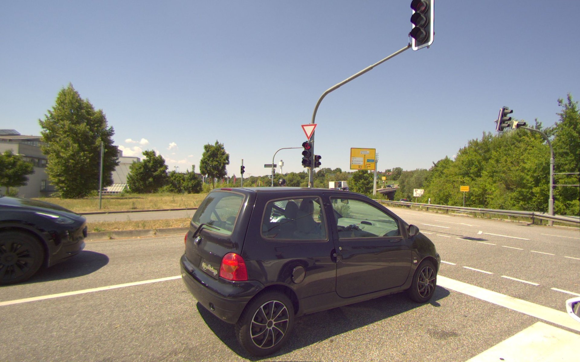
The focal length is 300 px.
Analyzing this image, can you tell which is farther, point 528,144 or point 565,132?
point 528,144

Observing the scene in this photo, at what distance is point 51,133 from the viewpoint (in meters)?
22.5

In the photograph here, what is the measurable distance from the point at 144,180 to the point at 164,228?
118ft

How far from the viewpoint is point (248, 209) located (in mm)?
2740

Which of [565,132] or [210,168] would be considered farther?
[210,168]

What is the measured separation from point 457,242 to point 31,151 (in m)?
89.0

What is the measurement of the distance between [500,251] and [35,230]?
30.8 ft

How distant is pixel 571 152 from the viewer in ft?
79.5

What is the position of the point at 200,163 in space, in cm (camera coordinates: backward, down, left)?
(-4413, -278, 1355)

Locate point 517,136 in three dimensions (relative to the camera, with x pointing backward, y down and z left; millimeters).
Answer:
(-34989, -5236, -26491)

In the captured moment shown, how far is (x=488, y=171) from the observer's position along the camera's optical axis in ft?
119

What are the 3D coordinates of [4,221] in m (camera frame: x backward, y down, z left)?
(-3.95, 0.50, 3.81)

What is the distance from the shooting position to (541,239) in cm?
1004

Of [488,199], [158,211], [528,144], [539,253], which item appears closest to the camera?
[539,253]

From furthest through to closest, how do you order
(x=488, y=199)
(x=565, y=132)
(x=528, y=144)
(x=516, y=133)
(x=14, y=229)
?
(x=516, y=133)
(x=488, y=199)
(x=528, y=144)
(x=565, y=132)
(x=14, y=229)

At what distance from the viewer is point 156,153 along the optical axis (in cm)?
4207

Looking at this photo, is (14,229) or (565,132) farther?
(565,132)

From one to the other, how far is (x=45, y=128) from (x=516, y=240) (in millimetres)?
29164

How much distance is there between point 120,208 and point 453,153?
4843cm

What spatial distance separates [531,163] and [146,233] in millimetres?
31032

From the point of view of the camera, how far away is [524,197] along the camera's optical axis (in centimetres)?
2832

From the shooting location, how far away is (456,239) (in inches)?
357

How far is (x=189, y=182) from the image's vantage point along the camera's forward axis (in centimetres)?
5192
